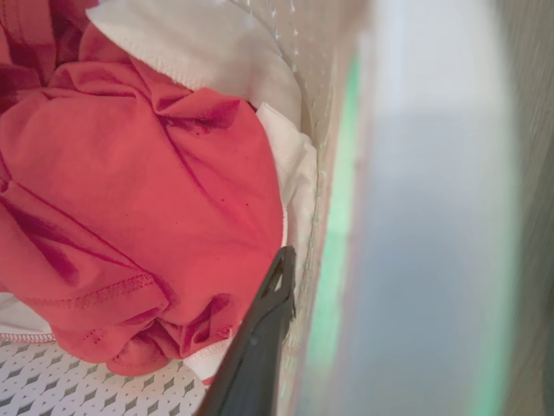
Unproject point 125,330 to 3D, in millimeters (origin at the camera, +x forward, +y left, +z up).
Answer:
(143, 73, -59)

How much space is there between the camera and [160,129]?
0.483 ft

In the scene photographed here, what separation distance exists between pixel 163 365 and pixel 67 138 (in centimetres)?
12.8

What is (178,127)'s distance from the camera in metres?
0.149

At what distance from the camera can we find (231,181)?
145 millimetres

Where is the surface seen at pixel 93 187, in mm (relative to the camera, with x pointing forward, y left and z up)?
(142, 87, 10)

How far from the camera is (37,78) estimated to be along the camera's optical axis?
155 millimetres

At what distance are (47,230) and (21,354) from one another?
90 millimetres

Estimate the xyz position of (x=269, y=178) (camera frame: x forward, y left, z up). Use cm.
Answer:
(13.3, 0.3, 1.4)

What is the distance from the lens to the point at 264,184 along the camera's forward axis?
135mm

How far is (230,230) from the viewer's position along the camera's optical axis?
0.143m

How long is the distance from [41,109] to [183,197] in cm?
7.7

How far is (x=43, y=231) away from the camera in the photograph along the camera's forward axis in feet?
0.457

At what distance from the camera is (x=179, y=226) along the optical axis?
0.147 metres

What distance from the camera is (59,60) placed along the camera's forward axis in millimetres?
156

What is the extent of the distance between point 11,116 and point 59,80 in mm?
29

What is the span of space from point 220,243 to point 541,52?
0.214 meters

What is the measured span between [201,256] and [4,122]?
11.2cm
